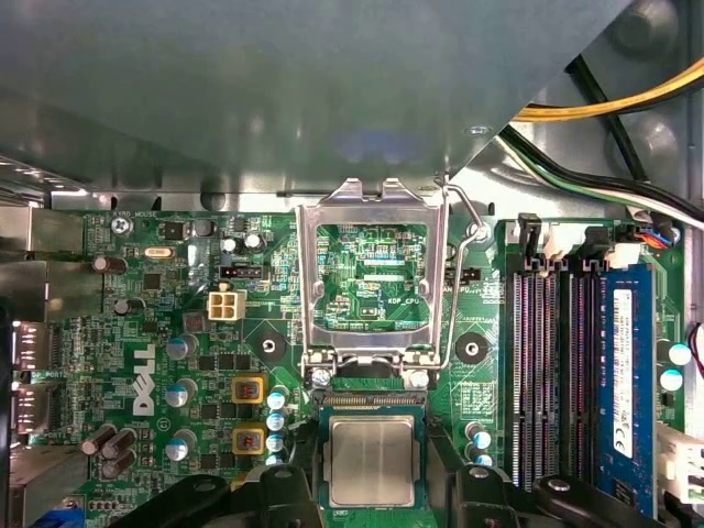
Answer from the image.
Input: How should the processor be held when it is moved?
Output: Gently, by its edges
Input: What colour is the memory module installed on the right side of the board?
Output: Blue
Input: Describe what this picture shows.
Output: The inside of a Dell computer is open, showing a motherboard with an exposed processor, a raised metal socket frame, memory slots and cables, with dark gripper parts at the bottom edge.
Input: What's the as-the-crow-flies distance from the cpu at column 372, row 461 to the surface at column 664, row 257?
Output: 13.3 centimeters
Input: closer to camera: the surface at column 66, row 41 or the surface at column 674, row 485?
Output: the surface at column 66, row 41
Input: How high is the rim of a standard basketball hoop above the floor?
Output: The rim is 10 feet, or about 3.05 metres, above the floor.
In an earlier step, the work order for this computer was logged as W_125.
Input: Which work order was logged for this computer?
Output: The work order was logged as W_125.
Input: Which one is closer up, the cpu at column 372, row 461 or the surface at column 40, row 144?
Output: the surface at column 40, row 144
